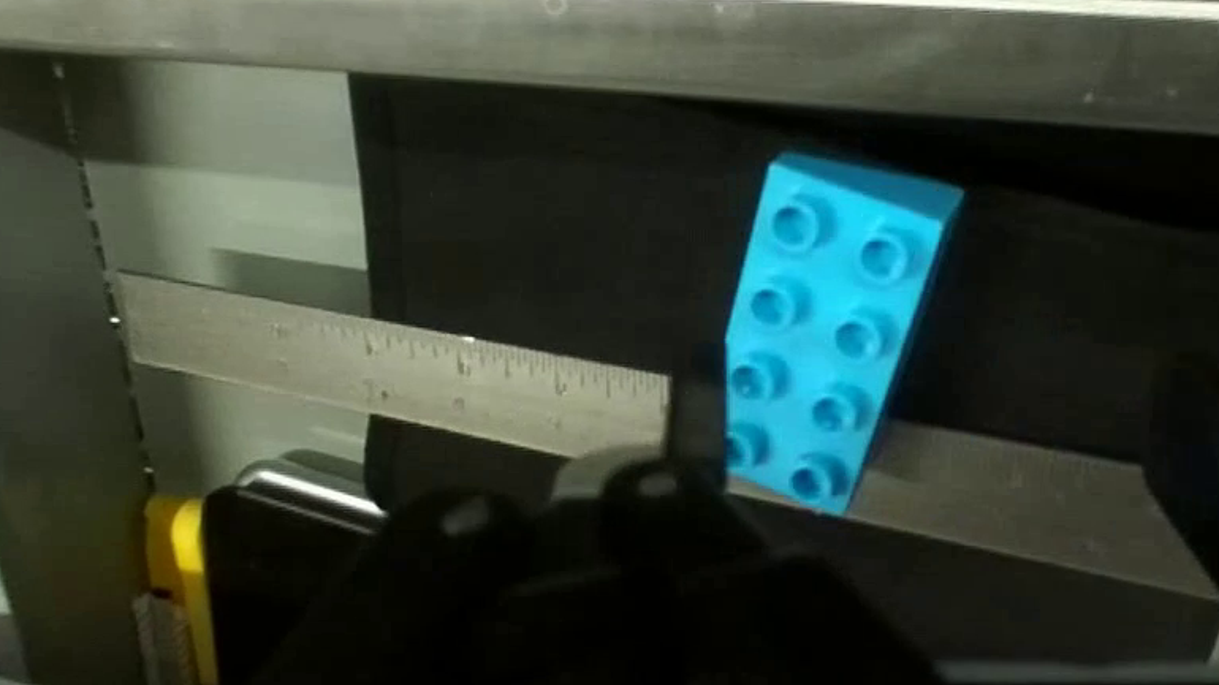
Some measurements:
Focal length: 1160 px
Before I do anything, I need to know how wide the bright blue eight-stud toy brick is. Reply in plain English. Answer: The real width of the bright blue eight-stud toy brick is roughly 3.5 cm.
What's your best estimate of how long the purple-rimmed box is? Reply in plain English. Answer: I don't see a purple-rimmed box.
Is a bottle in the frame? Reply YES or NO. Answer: NO.
